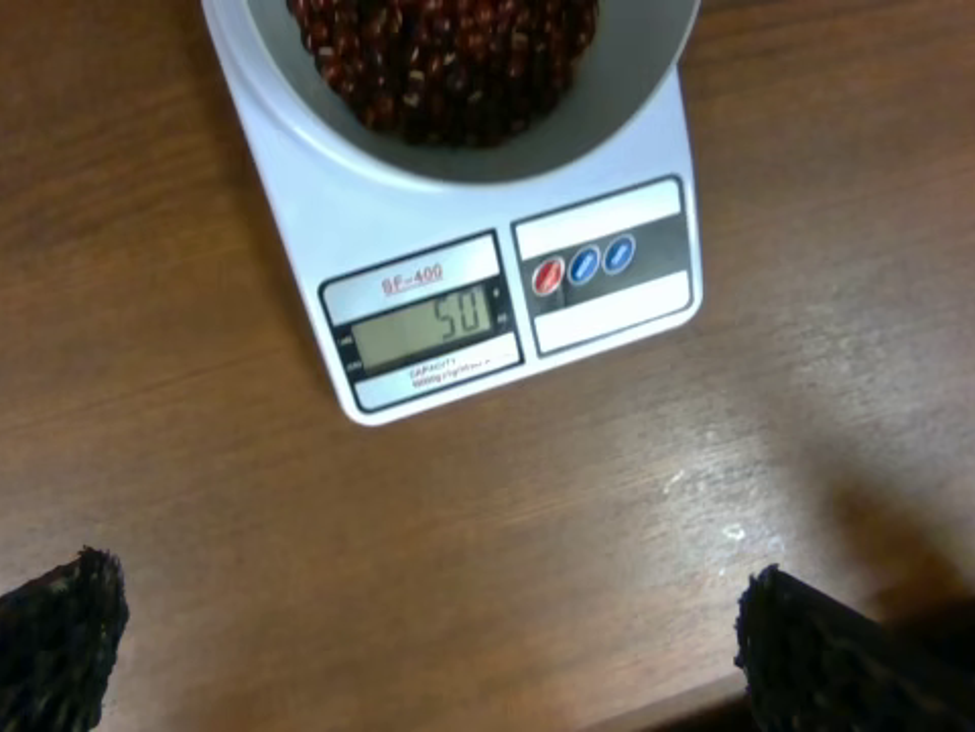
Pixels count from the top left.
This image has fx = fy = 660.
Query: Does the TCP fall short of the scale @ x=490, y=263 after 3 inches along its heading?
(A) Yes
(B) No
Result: (A)
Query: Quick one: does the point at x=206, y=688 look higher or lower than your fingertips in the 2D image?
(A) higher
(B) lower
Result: (B)
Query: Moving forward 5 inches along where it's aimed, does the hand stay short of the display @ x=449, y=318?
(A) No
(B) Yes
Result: (B)
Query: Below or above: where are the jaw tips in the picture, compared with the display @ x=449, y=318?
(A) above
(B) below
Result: (B)
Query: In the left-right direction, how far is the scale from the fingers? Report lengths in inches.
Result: 0.7 inches to the right
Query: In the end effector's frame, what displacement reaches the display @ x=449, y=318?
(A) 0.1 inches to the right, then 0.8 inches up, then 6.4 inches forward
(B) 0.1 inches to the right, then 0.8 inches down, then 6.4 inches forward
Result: (B)
